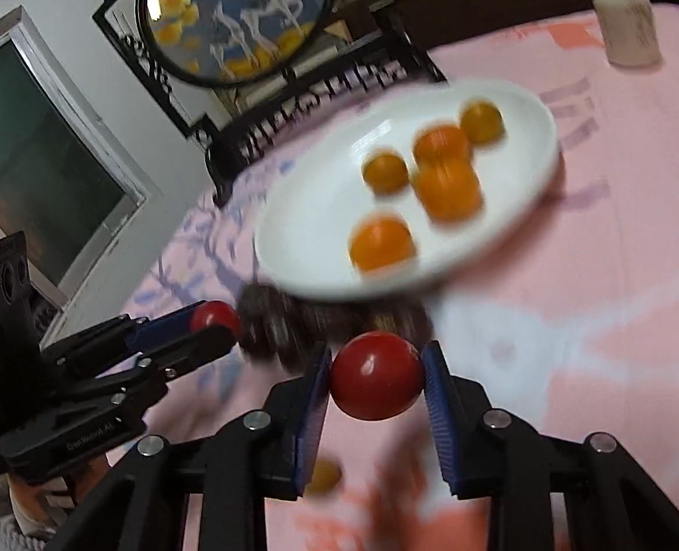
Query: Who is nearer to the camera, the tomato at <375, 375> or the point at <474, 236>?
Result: The tomato at <375, 375>.
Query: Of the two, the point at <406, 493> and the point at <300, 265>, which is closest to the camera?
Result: The point at <406, 493>.
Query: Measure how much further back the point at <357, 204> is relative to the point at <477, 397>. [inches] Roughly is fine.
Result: 9 in.
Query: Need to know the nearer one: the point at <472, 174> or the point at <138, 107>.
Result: The point at <472, 174>.
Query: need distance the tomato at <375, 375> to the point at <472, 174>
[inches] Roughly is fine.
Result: 6 in.
